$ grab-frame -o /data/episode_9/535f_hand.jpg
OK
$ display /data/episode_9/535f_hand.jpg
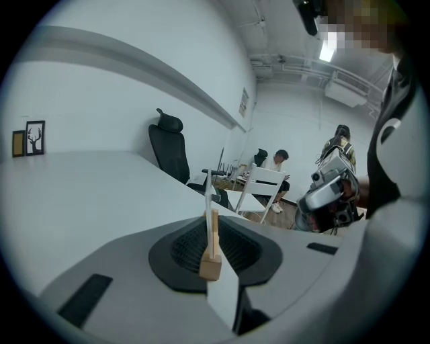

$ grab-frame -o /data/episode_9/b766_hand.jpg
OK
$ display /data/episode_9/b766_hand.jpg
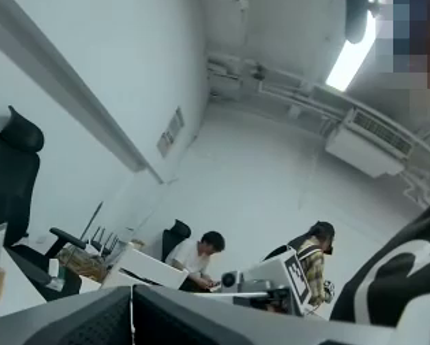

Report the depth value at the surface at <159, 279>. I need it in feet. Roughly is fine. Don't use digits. Three feet
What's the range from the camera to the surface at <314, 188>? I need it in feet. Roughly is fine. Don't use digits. Nine feet
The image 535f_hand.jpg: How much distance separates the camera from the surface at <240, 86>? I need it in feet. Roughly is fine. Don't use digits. Five feet
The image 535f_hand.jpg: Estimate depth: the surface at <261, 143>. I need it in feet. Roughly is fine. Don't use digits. Eight feet
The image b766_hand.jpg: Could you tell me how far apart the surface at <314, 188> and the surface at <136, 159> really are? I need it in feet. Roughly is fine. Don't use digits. Eight feet
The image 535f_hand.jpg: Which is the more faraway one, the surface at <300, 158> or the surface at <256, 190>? The surface at <300, 158>
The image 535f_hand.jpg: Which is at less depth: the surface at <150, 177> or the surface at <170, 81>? The surface at <150, 177>
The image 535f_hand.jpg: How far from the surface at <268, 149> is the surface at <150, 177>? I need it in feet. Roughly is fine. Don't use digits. Eight feet
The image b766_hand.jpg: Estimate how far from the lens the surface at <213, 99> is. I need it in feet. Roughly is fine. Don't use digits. Ten feet
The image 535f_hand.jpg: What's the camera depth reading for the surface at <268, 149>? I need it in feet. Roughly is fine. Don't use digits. Seven feet
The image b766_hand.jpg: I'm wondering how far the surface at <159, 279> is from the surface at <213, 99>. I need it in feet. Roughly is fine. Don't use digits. Nine feet
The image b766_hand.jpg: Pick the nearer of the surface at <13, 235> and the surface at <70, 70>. The surface at <13, 235>
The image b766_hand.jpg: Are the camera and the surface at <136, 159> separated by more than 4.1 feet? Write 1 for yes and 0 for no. 1
